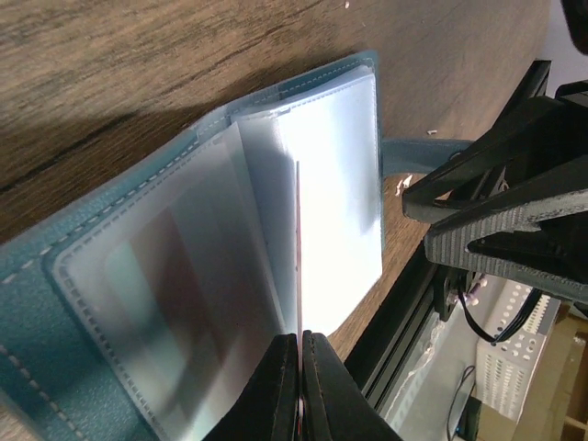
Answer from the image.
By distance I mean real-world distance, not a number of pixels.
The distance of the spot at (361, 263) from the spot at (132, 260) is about 0.107 m.
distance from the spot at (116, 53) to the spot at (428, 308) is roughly 0.312 m
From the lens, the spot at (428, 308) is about 0.323 m away.
